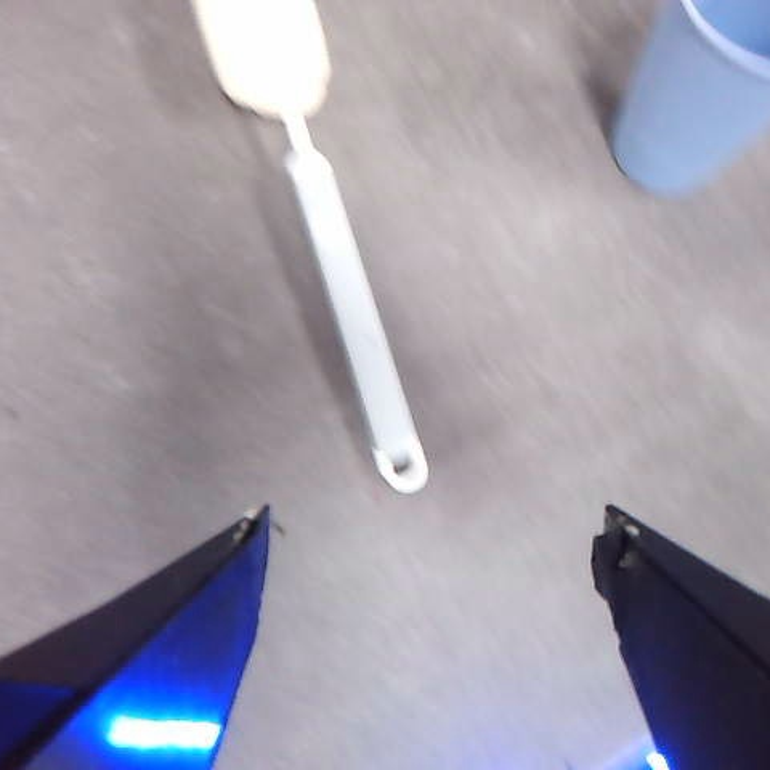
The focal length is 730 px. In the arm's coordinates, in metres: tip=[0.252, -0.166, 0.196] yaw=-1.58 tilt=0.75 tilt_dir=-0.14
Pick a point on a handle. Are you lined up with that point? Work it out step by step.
Handle: pixel (400, 461)
Where the gripper would land if lowered vertically: (383, 616)
Gap right in the picture ≈ 0.005 m
Gap up in the picture ≈ 0.064 m
Picture right, in the arm's axes = (cos(yaw), sin(yaw)) = (cos(-1.58), sin(-1.58)) = (-0.009, -1.000)
Picture up, in the arm's axes = (-sin(yaw), cos(yaw)) = (1.000, -0.009)
Move = gap right × picture right + gap up × picture up = 0.005 × (-0.009, -1.000) + 0.064 × (1.000, -0.009) = (0.064, -0.006) m
Target = tip + move = (0.252, -0.166) + (0.064, -0.006) = (0.316, -0.172) m
Distance to move = √(0.064² + (-0.006)²) = 0.064 m
Lined up (within 0.02 m)? 0.064 ≥ 0.02, so no
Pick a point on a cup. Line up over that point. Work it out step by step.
Cup: pixel (729, 64)
Where the gripper would land if lowered vertically: (383, 616)
Gap right in the picture ≈ 0.131 m
Gap up in the picture ≈ 0.206 m
Picture right, in the arm's axes = (cos(yaw), sin(yaw)) = (cos(-1.58), sin(-1.58)) = (-0.009, -1.000)
Picture up, in the arm's axes = (-sin(yaw), cos(yaw)) = (1.000, -0.009)
Move = gap right × picture right + gap up × picture up = 0.131 × (-0.009, -1.000) + 0.206 × (1.000, -0.009) = (0.205, -0.133) m
Target = tip + move = (0.252, -0.166) + (0.205, -0.133) = (0.457, -0.299) m
Distance to move = √(0.205² + (-0.133)²) = 0.244 m
Lined up before the move (within 0.02 m)? 0.244 ≥ 0.02, so no
